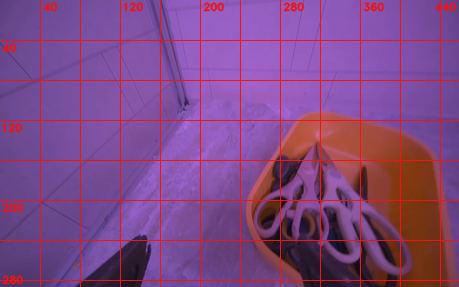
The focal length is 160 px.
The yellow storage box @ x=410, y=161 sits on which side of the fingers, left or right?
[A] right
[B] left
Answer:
[A] right
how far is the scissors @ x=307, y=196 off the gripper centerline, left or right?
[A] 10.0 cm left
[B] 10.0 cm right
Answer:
[B] 10.0 cm right
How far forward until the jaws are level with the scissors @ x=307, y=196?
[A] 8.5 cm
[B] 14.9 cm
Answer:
[A] 8.5 cm
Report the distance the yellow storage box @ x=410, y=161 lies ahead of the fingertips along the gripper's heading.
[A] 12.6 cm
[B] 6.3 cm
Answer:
[A] 12.6 cm
